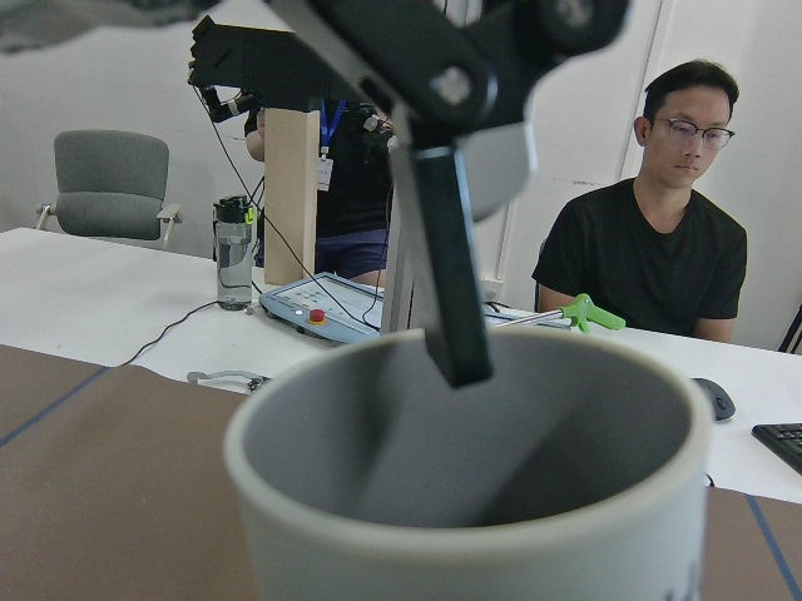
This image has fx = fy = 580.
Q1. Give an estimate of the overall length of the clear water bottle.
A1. approx. 9.2 inches

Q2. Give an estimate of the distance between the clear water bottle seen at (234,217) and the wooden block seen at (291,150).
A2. approx. 8.1 inches

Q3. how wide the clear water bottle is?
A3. approx. 2.6 inches

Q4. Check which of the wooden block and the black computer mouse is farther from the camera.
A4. the wooden block

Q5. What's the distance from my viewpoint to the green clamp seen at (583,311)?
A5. approx. 45.6 inches

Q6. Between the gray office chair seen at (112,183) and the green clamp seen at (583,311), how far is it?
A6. approx. 78.5 inches

